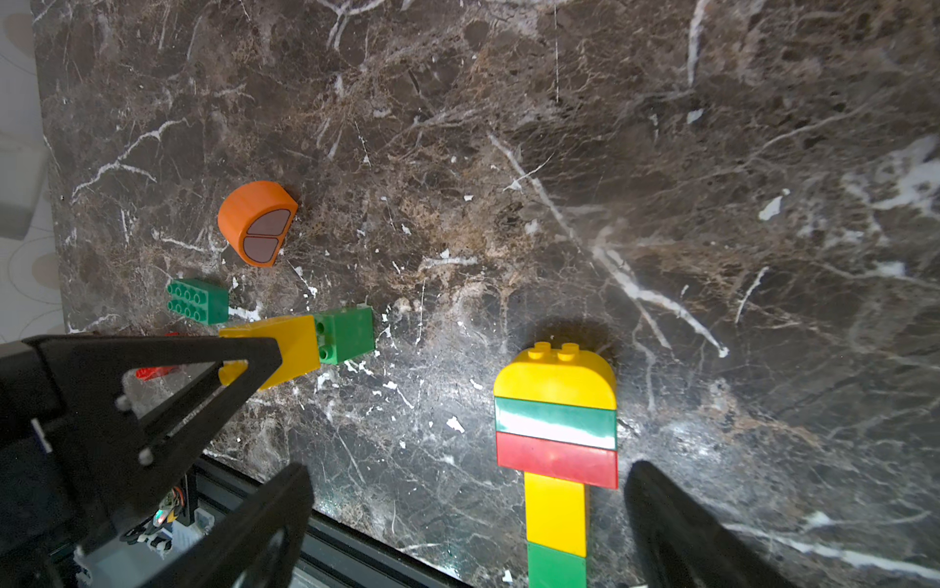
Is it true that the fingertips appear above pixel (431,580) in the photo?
yes

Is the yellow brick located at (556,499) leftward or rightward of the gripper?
right

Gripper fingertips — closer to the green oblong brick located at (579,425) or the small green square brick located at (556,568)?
the green oblong brick

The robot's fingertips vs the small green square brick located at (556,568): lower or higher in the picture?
higher

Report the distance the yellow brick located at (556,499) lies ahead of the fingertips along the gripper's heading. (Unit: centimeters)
approx. 5.0 cm

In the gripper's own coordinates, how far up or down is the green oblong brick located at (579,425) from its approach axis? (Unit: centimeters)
down: 4.4 cm

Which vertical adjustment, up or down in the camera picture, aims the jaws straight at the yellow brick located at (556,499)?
down

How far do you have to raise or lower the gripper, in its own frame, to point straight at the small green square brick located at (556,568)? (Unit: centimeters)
down: 11.9 cm

